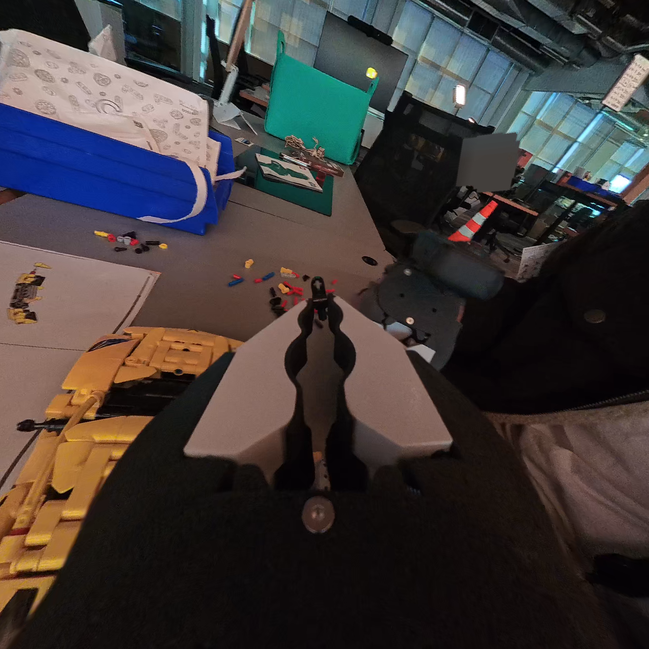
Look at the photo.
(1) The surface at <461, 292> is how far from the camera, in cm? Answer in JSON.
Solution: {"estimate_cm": 16.2}
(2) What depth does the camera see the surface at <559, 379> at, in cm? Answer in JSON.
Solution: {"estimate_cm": 26.2}
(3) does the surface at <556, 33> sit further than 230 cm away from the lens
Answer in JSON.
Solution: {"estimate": true}
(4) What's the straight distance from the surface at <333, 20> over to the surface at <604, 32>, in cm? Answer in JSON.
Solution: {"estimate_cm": 396.8}
